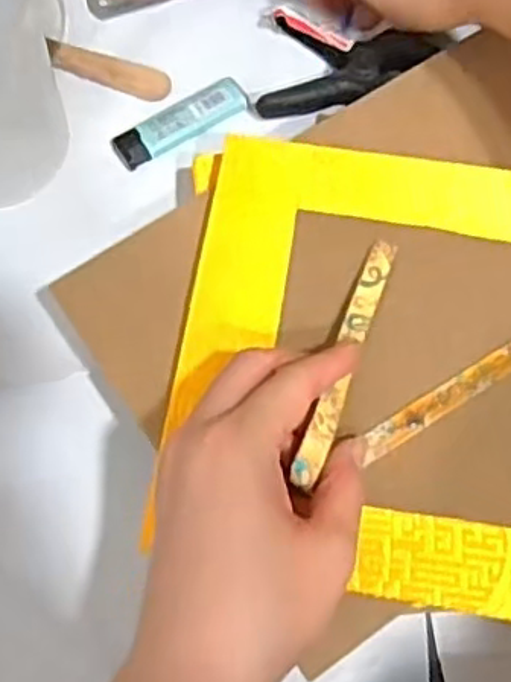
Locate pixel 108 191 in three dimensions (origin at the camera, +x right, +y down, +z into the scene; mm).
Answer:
(-81, -82, 480)

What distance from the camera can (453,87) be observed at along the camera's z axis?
45.6 cm

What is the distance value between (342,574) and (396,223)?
0.562 feet

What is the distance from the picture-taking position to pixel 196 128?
0.486 metres

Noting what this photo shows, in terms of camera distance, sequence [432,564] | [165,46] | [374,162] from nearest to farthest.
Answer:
1. [432,564]
2. [374,162]
3. [165,46]

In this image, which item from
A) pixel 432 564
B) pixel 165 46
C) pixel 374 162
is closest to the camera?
pixel 432 564

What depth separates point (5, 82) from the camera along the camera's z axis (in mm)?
409

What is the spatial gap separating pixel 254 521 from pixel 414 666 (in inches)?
5.30

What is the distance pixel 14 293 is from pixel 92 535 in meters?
0.134

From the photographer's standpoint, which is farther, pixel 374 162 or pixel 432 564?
pixel 374 162

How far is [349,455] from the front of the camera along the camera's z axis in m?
0.358

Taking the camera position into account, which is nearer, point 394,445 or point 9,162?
point 394,445

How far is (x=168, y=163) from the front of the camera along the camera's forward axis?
1.582ft

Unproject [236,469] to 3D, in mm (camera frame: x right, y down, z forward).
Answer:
(-7, 44, 305)

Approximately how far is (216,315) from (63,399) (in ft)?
0.307

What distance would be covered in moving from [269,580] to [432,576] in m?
0.092

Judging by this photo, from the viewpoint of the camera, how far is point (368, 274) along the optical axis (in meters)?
0.403

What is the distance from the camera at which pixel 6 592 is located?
0.397 m

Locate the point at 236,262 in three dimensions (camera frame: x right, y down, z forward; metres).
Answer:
(-0.009, -0.037, 0.410)

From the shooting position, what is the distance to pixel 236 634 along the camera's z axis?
0.964ft

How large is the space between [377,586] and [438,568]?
0.026m

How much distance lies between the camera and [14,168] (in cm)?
44.0
